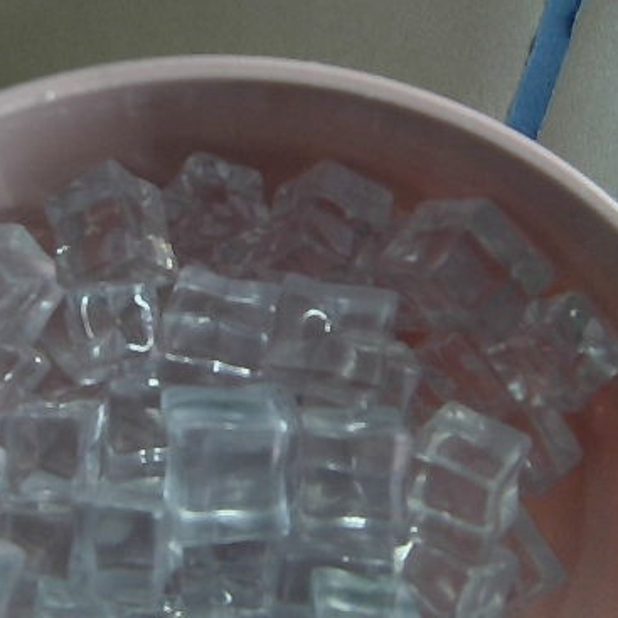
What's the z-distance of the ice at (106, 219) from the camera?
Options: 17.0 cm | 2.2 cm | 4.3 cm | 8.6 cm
17.0 cm
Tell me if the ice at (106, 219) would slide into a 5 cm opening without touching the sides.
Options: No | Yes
Yes
